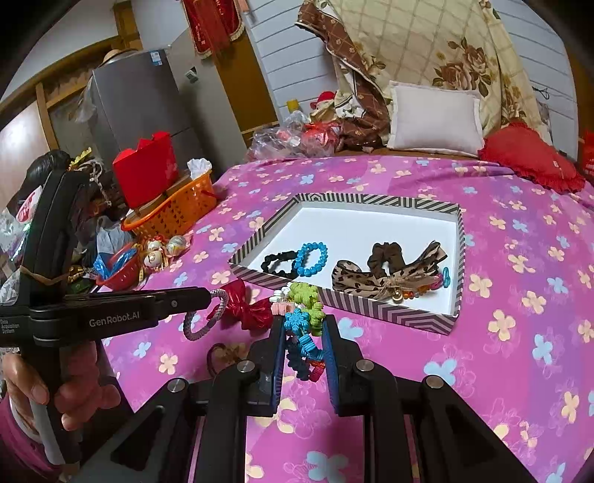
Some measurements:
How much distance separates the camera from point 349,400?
63 mm
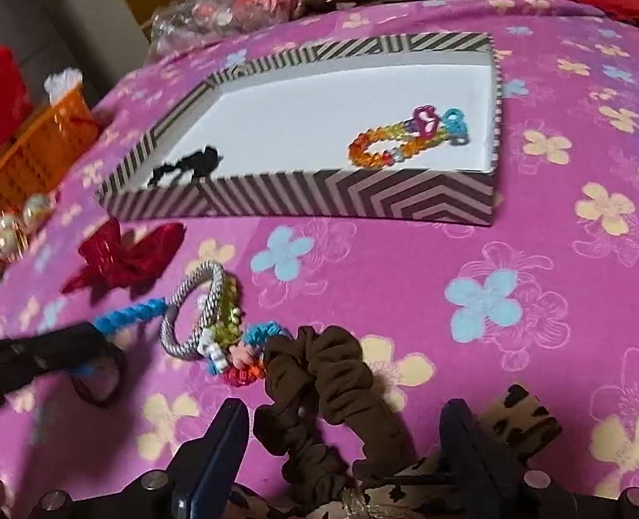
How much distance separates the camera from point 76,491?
155 mm
